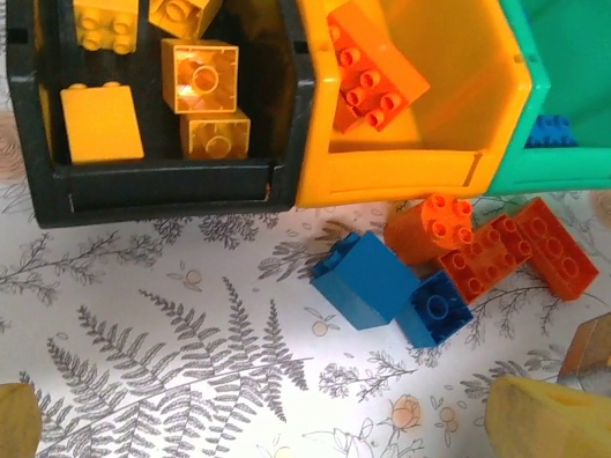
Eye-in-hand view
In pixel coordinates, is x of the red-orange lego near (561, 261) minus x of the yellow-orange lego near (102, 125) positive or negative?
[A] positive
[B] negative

[A]

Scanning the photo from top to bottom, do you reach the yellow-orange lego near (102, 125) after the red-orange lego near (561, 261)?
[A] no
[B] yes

[A]

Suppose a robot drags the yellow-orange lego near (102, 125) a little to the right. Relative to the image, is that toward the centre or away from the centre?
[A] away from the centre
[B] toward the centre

[B]

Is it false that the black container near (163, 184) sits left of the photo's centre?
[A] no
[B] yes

[A]

